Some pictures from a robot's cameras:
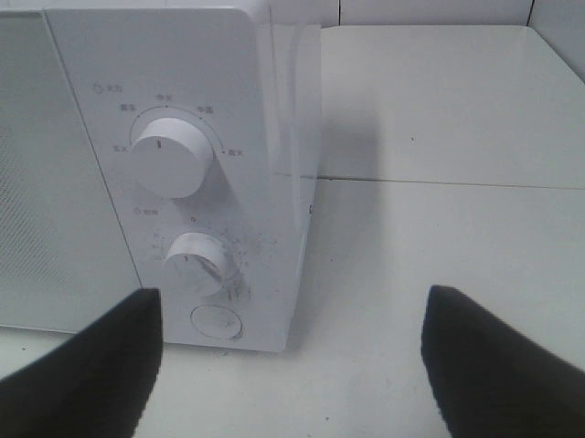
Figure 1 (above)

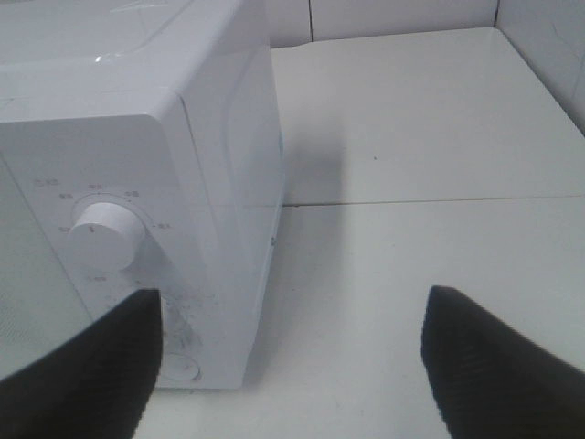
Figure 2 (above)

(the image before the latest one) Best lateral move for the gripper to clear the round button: right.
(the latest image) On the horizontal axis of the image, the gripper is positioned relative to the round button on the right.
